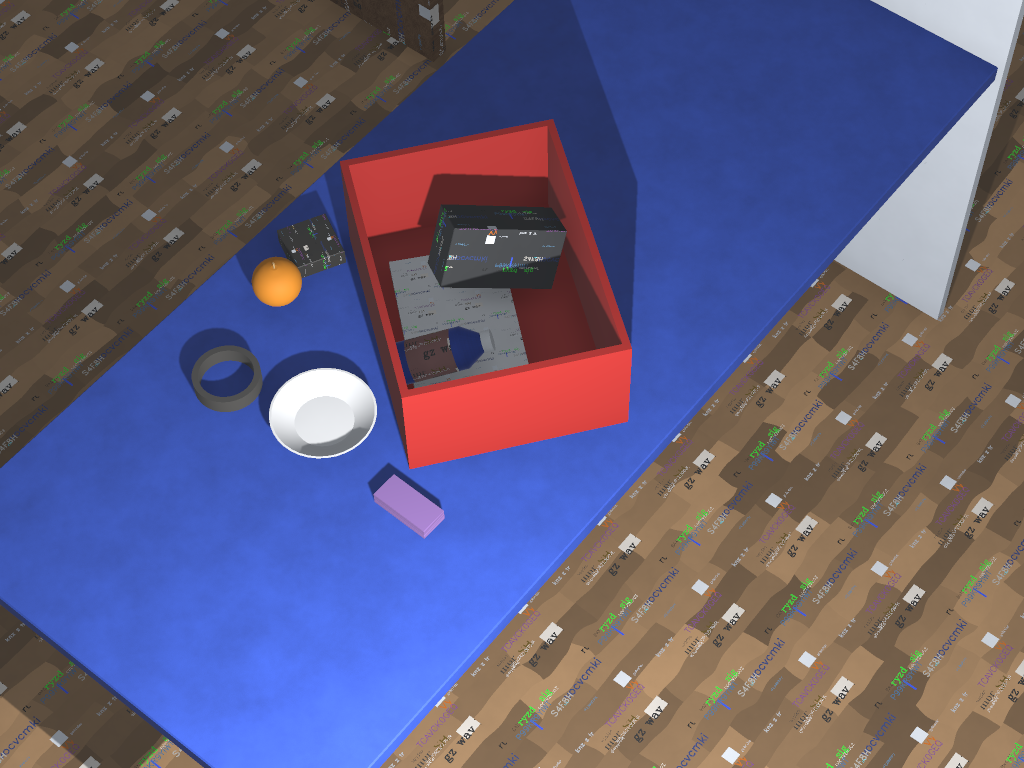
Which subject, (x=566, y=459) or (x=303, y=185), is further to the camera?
(x=303, y=185)

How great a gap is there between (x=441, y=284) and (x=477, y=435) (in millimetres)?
230

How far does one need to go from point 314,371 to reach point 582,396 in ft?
1.230

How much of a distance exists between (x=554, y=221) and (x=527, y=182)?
0.396ft

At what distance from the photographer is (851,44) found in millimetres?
3101

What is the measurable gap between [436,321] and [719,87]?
1.990ft

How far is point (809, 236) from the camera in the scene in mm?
2895

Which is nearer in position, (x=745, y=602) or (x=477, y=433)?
(x=477, y=433)

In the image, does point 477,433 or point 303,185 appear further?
point 303,185

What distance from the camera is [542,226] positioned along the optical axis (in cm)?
276.8

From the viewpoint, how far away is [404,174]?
2.805 m

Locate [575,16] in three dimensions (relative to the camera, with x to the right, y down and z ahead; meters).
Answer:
(0.098, -0.569, 3.144)

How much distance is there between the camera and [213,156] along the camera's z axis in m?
3.839

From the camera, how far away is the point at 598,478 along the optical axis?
8.775ft

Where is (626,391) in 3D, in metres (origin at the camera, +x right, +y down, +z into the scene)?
(0.150, 0.010, 2.662)

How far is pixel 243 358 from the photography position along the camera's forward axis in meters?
2.776

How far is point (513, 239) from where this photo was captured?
2.752 metres

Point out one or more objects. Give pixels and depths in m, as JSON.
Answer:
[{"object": "plate", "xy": [323, 413], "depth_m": 2.734}]
